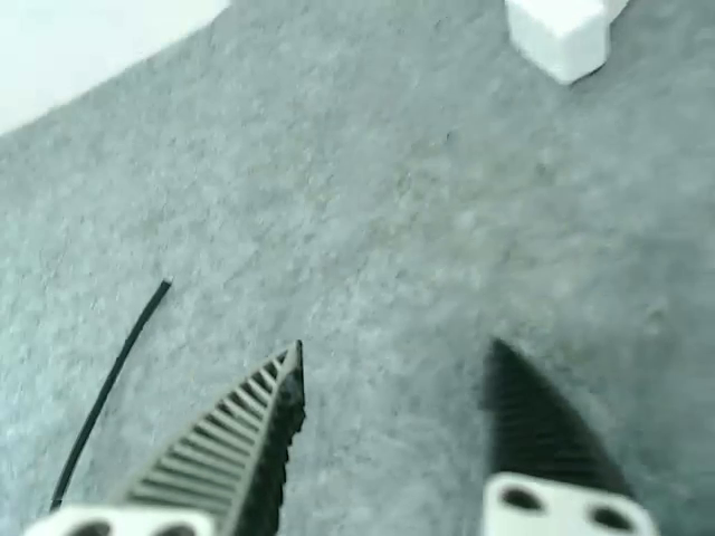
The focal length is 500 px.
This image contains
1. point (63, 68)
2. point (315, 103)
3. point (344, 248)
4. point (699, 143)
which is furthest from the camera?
point (63, 68)

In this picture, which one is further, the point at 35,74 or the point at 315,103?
the point at 35,74

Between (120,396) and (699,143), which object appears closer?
(699,143)

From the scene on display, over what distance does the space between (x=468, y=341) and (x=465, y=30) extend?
0.588ft

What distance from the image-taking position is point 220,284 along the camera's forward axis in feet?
0.842

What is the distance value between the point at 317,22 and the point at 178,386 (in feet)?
0.818

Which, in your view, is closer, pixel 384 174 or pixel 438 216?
pixel 438 216

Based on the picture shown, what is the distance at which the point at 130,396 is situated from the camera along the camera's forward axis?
0.803ft

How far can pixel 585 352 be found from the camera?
0.171 m

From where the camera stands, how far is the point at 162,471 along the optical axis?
0.272 feet

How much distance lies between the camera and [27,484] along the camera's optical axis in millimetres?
245

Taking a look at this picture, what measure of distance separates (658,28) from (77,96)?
430 mm

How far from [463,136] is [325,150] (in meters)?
0.076

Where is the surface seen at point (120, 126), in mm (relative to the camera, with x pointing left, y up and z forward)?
(176, 106, 378)

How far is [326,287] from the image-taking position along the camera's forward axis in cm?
22.9

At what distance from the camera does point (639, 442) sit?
153mm

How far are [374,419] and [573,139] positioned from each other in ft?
0.466

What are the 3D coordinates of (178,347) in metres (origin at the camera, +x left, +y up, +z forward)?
(0.087, -0.039, 0.247)

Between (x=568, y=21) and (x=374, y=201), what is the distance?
0.360 ft

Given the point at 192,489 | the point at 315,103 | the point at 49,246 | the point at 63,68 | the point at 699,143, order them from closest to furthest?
1. the point at 192,489
2. the point at 699,143
3. the point at 315,103
4. the point at 49,246
5. the point at 63,68

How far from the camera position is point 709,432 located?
0.481ft

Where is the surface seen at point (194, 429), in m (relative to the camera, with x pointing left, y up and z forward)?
(0.030, -0.030, 0.094)

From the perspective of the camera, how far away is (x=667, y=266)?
0.174 meters
